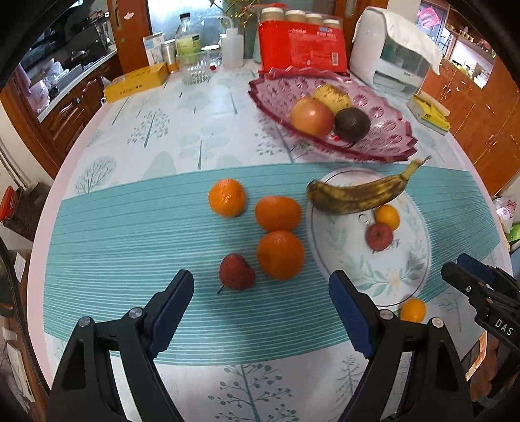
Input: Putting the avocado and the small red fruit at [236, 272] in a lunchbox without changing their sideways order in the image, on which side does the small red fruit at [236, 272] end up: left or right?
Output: left
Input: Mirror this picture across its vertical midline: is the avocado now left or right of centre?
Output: left
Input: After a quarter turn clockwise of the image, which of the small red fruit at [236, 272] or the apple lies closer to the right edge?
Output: the apple
